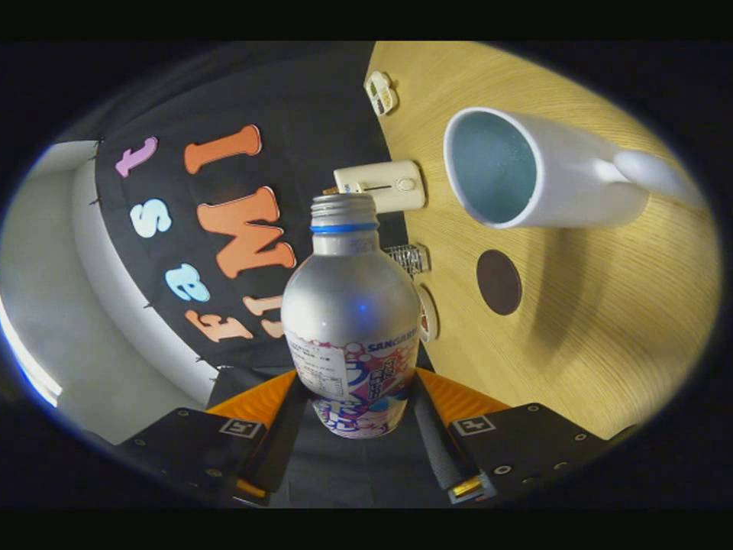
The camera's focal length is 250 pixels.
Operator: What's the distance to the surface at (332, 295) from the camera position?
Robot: Around 3.7 inches
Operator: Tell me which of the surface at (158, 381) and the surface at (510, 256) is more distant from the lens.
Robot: The surface at (158, 381)
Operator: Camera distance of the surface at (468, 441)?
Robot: Around 2.4 inches
